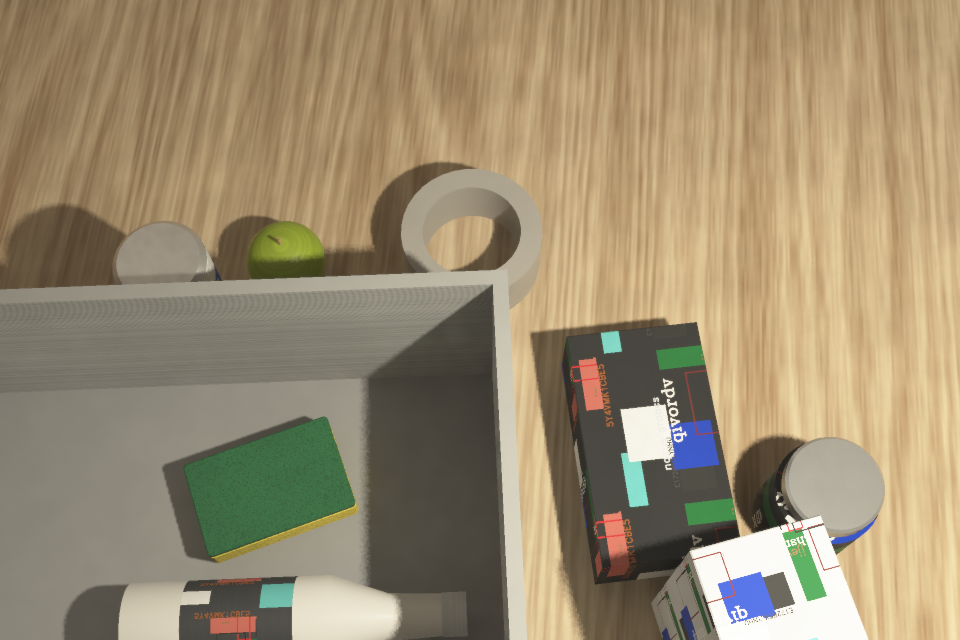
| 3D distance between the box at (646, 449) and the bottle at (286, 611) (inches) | 10.6 |
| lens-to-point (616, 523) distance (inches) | 32.3 |
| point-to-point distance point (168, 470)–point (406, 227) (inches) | 10.1 |
